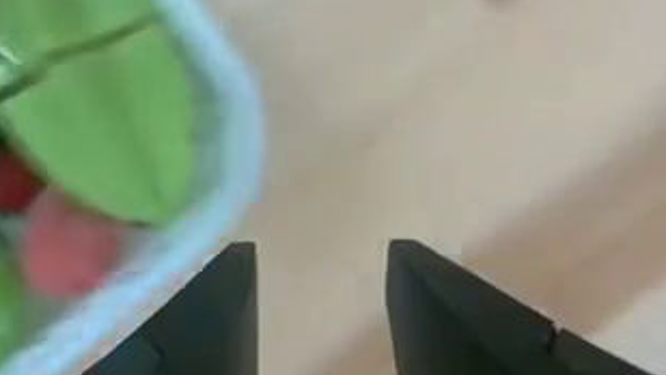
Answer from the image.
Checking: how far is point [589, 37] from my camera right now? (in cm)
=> approximately 20.4 centimetres
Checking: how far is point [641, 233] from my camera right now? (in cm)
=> approximately 20.8 centimetres
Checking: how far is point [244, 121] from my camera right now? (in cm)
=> approximately 20.0 centimetres
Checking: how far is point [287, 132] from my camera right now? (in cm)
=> approximately 20.3 centimetres
